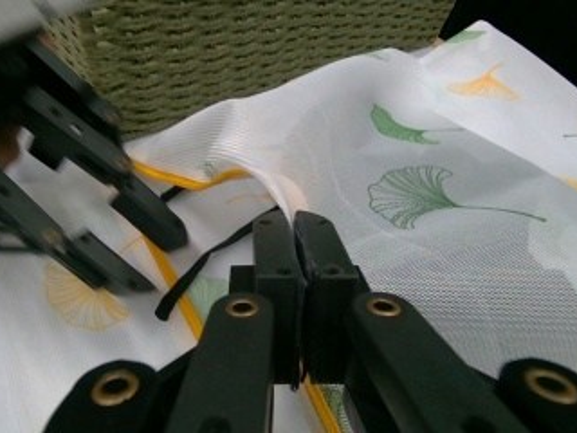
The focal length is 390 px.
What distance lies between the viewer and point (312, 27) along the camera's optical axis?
1.023 feet

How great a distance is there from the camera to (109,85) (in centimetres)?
23.8

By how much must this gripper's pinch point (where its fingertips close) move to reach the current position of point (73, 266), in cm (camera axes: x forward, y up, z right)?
(4.4, -1.4, -9.0)

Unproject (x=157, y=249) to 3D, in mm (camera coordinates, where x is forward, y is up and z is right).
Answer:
(219, -19, -75)

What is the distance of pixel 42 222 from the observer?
14.2 cm

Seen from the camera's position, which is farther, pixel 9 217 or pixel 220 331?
pixel 9 217

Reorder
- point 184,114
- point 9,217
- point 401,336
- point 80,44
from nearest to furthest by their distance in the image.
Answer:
point 401,336
point 9,217
point 80,44
point 184,114

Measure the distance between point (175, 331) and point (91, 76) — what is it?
161mm

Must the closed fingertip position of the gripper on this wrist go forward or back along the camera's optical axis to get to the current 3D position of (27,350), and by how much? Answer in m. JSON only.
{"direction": "forward", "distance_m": 0.061}

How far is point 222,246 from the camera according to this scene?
230 mm

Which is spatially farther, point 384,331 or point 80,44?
point 80,44

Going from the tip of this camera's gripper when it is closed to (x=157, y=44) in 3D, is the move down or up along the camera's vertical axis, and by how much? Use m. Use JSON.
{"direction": "up", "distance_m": 0.116}

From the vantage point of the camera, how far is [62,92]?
178mm

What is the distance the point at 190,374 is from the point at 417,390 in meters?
0.032

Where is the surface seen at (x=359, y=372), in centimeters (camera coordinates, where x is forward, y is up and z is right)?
(7.2, -2.8, 1.3)

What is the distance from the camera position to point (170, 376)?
0.062 m

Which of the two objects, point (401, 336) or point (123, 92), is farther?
point (123, 92)

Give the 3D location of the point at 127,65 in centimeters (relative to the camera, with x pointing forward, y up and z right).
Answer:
(23.8, 9.5, -10.2)

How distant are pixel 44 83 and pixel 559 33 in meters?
1.675

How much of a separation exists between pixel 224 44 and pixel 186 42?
29 millimetres

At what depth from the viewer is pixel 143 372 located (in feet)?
0.195

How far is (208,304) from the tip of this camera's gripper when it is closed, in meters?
0.109

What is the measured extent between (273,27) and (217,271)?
7.31 inches

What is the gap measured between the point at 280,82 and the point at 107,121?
0.177 meters

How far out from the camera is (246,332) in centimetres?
6.5

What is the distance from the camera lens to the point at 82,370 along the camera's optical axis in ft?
0.566

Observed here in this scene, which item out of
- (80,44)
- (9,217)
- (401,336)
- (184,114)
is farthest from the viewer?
(184,114)
